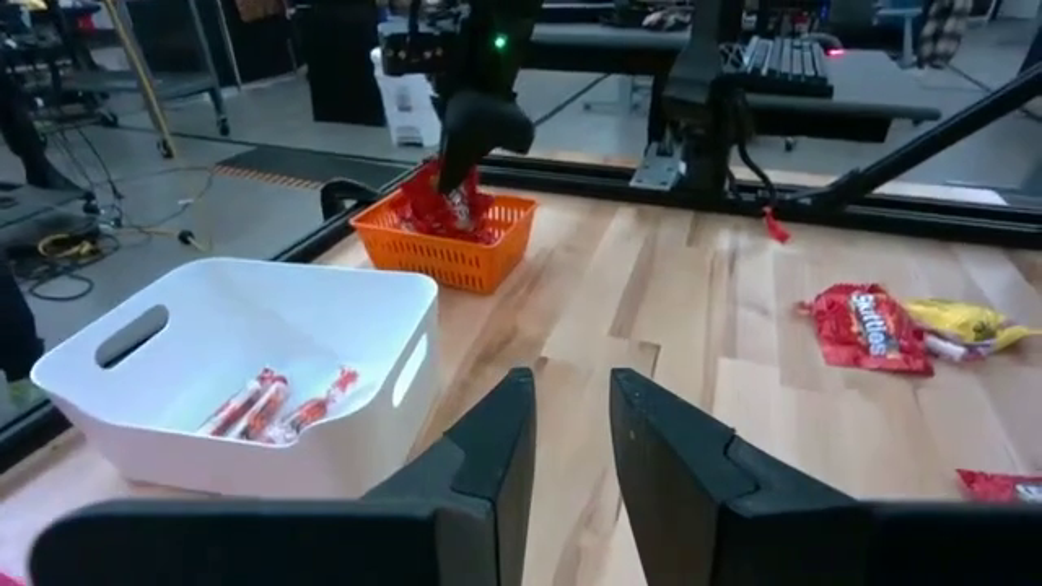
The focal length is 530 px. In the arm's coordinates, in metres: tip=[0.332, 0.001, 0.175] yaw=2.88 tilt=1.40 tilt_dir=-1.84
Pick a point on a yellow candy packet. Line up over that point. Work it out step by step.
Yellow candy packet: pixel (971, 331)
Going straight down, the gripper lands: below the picture
Gap right in the picture ≈ 0.336 m
Gap up in the picture ≈ 0.253 m
Picture right, in the arm's axes = (cos(yaw), sin(yaw)) = (cos(2.88), sin(2.88)) = (-0.966, 0.259)
Picture up, in the arm's axes = (-sin(yaw), cos(yaw)) = (-0.259, -0.966)
Move = gap right · picture right + gap up · picture up = 0.336 · (-0.966, 0.259) + 0.253 · (-0.259, -0.966) = (-0.390, -0.157) m
Target = tip + move = (0.332, 0.001) + (-0.390, -0.157) = (-0.058, -0.156) m
Distance to move = √((-0.390)² + (-0.157)²) = 0.420 m
Lined up to begin with (within 0.02 m)? 0.420 ≥ 0.02, so no
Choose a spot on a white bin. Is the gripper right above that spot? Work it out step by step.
White bin: pixel (230, 318)
Going straight down, the gripper lands: below the picture
Gap right in the picture ≈ -0.228 m
Gap up in the picture ≈ 0.245 m
Picture right, in the arm's axes = (cos(yaw), sin(yaw)) = (cos(2.88), sin(2.88)) = (-0.966, 0.259)
Picture up, in the arm's axes = (-sin(yaw), cos(yaw)) = (-0.259, -0.966)
Move = gap right · picture right + gap up · picture up = -0.228 · (-0.966, 0.259) + 0.245 · (-0.259, -0.966) = (0.157, -0.296) m
Target = tip + move = (0.332, 0.001) + (0.157, -0.296) = (0.489, -0.295) m
Distance to move = √(0.157² + (-0.296)²) = 0.335 m
Lined up (within 0.02 m)? 0.335 ≥ 0.02, so no
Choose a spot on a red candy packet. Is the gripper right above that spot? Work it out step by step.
Red candy packet: pixel (870, 336)
Going straight down, the gripper lands: below the picture
Gap right in the picture ≈ 0.257 m
Gap up in the picture ≈ 0.250 m
Picture right, in the arm's axes = (cos(yaw), sin(yaw)) = (cos(2.88), sin(2.88)) = (-0.966, 0.259)
Picture up, in the arm's axes = (-sin(yaw), cos(yaw)) = (-0.259, -0.966)
Move = gap right · picture right + gap up · picture up = 0.257 · (-0.966, 0.259) + 0.250 · (-0.259, -0.966) = (-0.313, -0.175) m
Target = tip + move = (0.332, 0.001) + (-0.313, -0.175) = (0.019, -0.174) m
Distance to move = √((-0.313)² + (-0.175)²) = 0.359 m
Lined up (within 0.02 m)? 0.359 ≥ 0.02, so no
